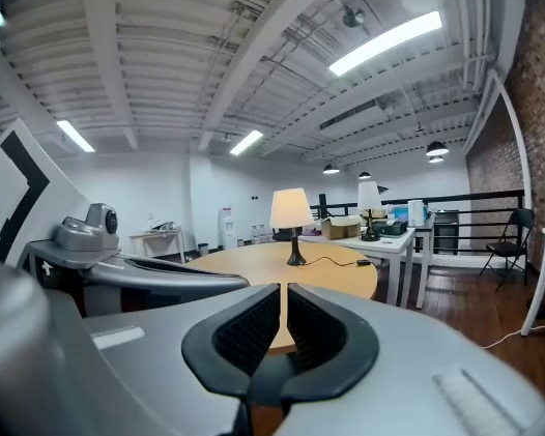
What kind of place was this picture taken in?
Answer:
A large industrial-style indoor workspace
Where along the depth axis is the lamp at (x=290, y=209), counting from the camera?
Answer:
0.67 m
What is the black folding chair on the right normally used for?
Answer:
It is normally used for sitting on.
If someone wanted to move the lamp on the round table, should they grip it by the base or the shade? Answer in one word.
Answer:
Base
